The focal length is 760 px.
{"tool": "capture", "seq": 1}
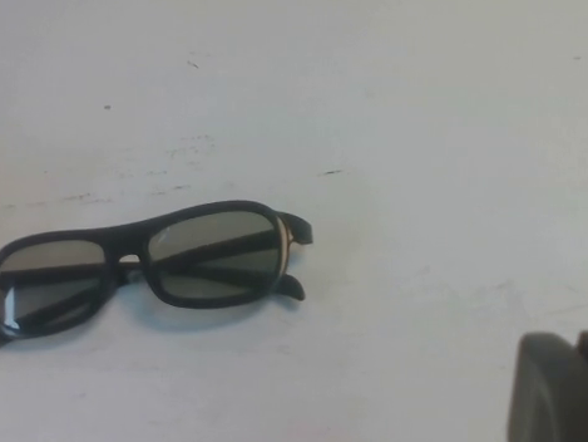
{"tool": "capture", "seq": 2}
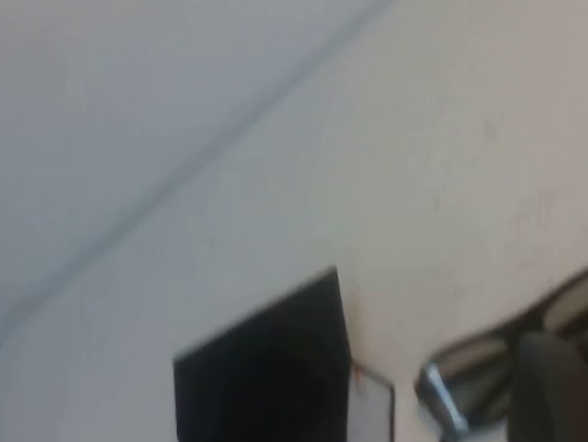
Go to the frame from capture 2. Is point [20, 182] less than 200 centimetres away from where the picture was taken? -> Yes
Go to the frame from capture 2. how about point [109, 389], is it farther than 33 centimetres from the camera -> Yes
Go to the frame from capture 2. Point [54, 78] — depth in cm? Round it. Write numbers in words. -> Seventy-five centimetres
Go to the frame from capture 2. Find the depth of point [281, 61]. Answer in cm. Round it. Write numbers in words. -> Seventy-three centimetres
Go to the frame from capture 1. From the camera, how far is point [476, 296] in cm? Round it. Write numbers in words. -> Thirty centimetres
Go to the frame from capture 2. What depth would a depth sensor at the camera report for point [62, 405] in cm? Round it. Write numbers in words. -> Eighty-five centimetres
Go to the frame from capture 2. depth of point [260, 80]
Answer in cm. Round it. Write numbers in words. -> Seventy-five centimetres
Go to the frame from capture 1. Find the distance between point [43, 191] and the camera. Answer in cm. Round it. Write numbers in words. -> Forty-two centimetres
